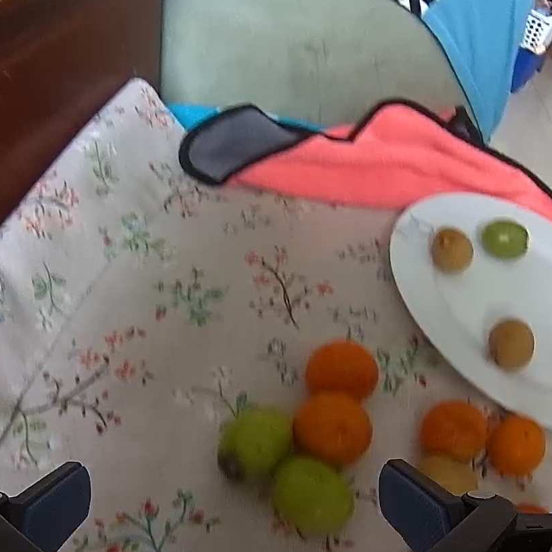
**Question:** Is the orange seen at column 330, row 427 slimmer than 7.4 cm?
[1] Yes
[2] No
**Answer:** 1

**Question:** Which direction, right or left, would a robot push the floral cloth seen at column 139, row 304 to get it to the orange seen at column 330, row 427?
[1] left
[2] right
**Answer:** 2

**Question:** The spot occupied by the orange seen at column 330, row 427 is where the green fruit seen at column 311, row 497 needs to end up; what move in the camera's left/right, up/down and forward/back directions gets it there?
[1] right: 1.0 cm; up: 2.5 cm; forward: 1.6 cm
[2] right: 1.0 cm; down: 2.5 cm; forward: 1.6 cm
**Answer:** 1

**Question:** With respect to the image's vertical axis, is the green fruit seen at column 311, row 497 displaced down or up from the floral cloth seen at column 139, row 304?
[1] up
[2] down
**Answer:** 2

